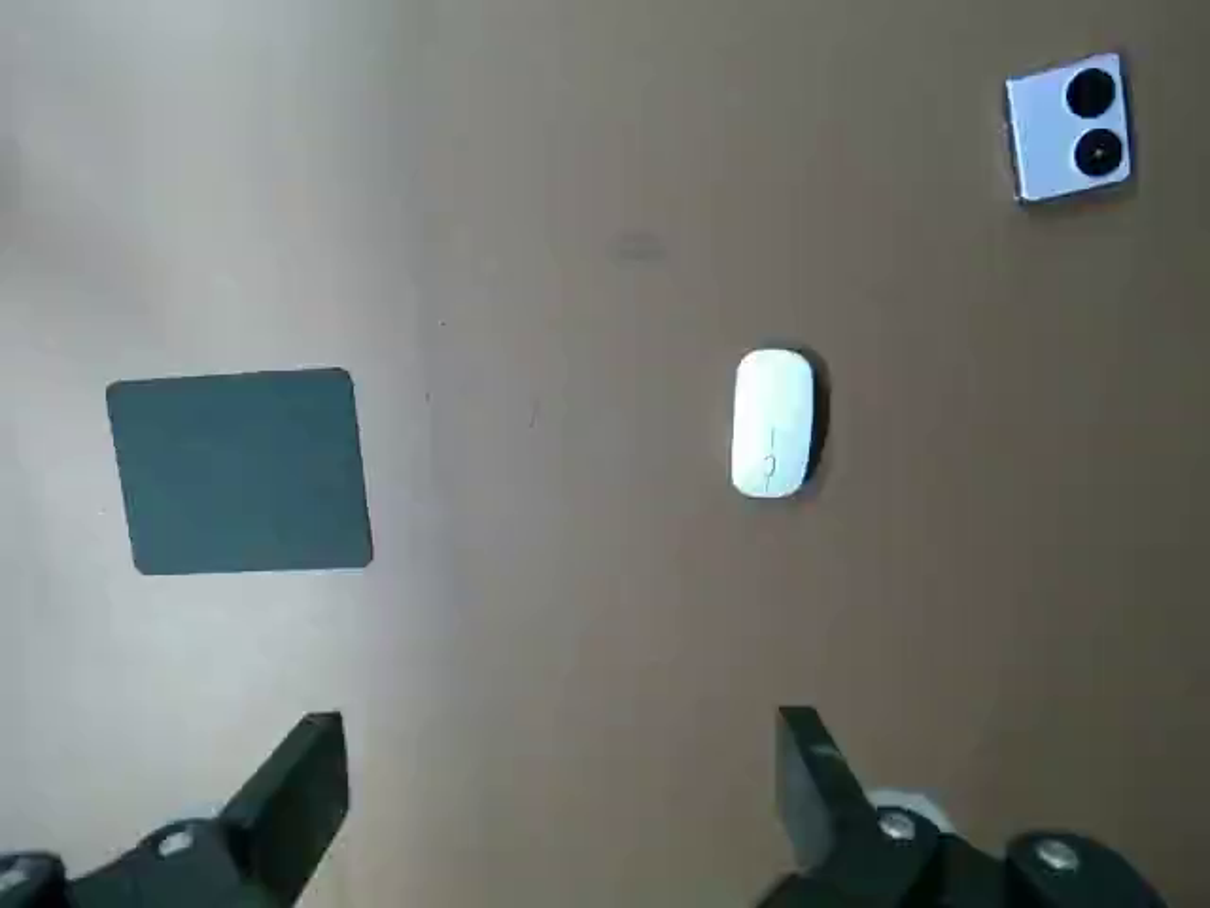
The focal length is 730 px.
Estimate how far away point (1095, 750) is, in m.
0.587
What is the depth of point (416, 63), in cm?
53.5
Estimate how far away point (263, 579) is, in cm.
60.6
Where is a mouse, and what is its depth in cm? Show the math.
Position in the image: (774, 422)
Edges: (773, 349), (773, 496)
Size in the image = 496 - 349 = 147 px
Actual size ~ 11.1 cm
Depth = focal length * actual size / size in the image = 730 * 11.1 / 147 = 55.1 cm
